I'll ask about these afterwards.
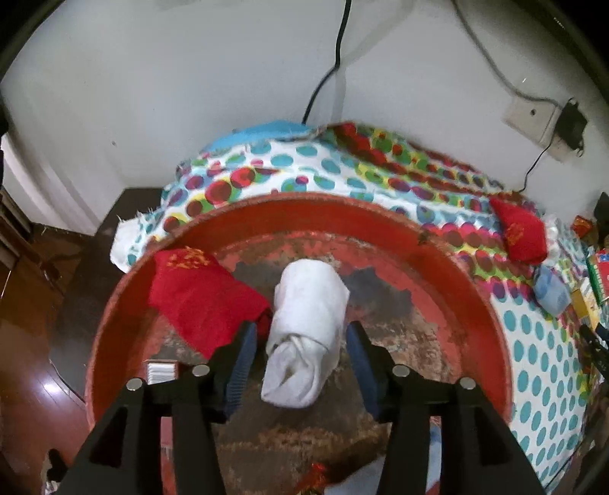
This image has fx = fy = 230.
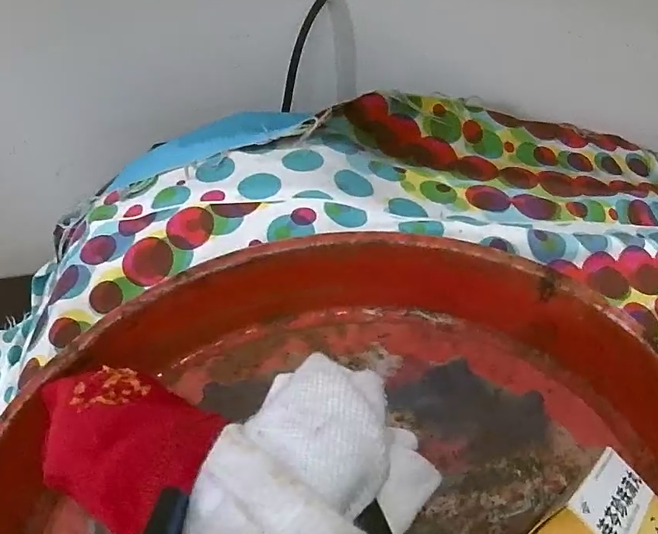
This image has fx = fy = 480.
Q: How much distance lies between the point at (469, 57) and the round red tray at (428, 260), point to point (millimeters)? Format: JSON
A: {"value_mm": 199}
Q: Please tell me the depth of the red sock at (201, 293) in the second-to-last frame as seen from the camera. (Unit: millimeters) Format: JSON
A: {"value_mm": 135}
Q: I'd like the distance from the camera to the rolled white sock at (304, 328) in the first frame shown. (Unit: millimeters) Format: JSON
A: {"value_mm": 114}
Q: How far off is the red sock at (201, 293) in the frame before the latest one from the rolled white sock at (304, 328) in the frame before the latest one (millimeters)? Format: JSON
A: {"value_mm": 68}
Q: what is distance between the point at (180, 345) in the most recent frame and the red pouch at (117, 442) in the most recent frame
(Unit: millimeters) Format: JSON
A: {"value_mm": 76}
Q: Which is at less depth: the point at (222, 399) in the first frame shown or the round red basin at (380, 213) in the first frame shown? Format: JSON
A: {"value": "point at (222, 399) in the first frame shown"}
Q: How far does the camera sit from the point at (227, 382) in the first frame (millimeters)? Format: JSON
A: {"value_mm": 71}
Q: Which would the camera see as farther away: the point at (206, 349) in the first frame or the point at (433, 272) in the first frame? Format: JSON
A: {"value": "point at (433, 272) in the first frame"}
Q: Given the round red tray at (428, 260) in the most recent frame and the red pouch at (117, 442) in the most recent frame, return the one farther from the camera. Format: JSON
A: {"value": "round red tray"}
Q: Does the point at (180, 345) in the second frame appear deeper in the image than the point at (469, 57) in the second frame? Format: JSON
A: {"value": false}
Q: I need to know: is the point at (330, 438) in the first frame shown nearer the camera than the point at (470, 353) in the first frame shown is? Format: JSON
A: {"value": true}
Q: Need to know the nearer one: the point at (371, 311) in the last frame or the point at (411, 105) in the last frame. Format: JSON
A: {"value": "point at (371, 311) in the last frame"}
